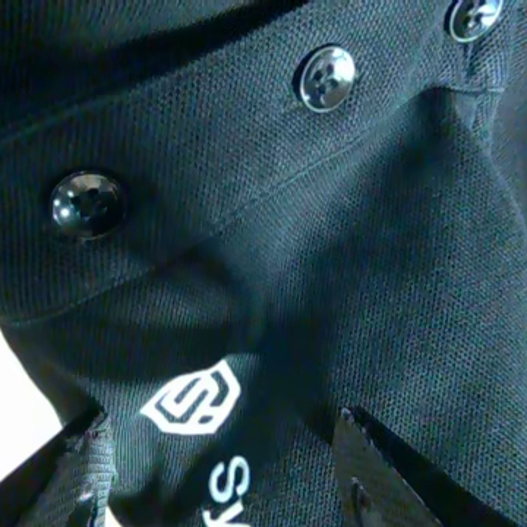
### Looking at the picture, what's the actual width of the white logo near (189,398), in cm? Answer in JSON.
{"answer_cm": 1.9}

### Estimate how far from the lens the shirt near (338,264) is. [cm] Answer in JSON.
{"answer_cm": 10.3}

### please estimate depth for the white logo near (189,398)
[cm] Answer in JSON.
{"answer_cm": 9.7}

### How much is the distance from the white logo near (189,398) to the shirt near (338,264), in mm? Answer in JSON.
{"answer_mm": 42}

